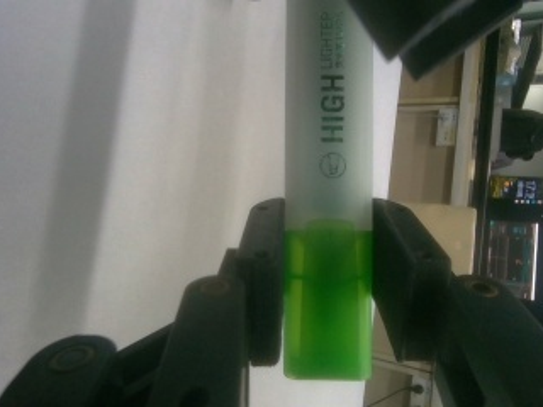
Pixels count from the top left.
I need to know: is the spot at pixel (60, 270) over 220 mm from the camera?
no

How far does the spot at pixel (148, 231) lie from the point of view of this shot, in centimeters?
14.2 cm

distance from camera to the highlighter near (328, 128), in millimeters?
84 mm

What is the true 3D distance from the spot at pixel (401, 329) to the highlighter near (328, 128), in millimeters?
46 mm

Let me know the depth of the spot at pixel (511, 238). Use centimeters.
115.5 cm

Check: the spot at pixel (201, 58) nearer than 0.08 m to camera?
no

